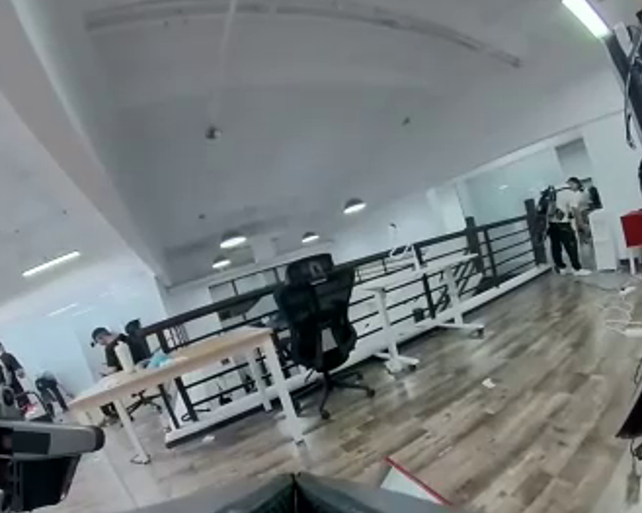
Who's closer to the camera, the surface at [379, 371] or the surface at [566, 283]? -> surface at [379, 371]
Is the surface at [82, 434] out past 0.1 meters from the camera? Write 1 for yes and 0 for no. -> 1
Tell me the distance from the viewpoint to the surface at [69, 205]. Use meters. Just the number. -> 4.27
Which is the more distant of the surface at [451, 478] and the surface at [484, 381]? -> surface at [484, 381]
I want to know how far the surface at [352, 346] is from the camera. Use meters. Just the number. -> 1.97
